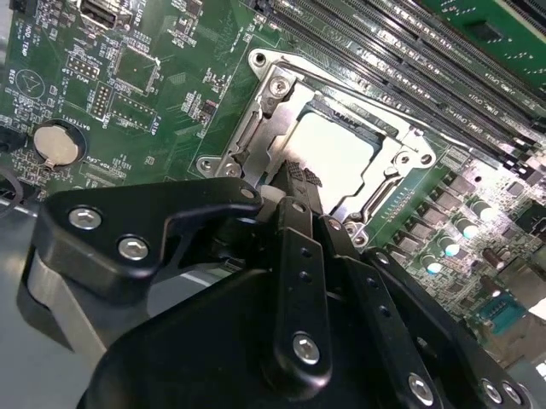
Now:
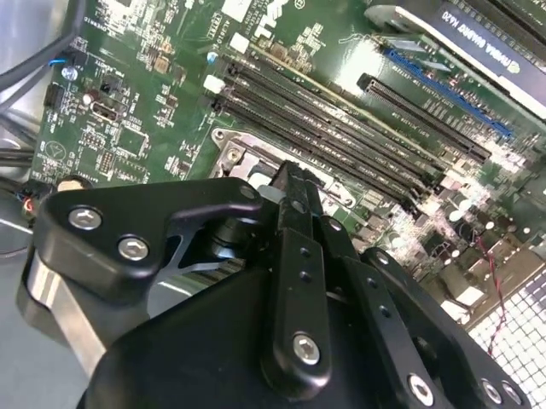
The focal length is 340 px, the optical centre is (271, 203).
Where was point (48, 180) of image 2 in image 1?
[21, 127]
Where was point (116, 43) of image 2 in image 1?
out of view
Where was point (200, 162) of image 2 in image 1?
[231, 100]
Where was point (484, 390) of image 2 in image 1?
on the gripper
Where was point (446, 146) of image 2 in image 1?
out of view
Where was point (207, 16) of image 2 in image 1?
out of view
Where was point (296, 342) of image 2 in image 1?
on the gripper
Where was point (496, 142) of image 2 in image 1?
out of view
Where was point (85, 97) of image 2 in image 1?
out of view
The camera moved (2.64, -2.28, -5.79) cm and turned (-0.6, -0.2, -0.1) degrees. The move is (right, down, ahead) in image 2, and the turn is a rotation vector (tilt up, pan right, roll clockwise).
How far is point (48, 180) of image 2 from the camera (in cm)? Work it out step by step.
Match in image 1: (21, 127)
Lens distortion: small
Without the rotation = (21, 127) rotated by (0.6, 0.2, 0.1) degrees = (22, 123)
Parallax in y = 123 - 180 = -57 px
Pixels from centre = 123 - 203 = -80 px
Depth = (focal length * move down - pixels from centre * move ahead) / parallax = (340 * (-2.28) - (-80) * (-5.79)) / (-57) = (-775.2 - 463.2) / (-57) = -1238.4 / (-57) = 21.7 cm
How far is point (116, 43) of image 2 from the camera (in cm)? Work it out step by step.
Match in image 1: out of view, so can't triangulate
Depth by eye ≈ 17.8 cm
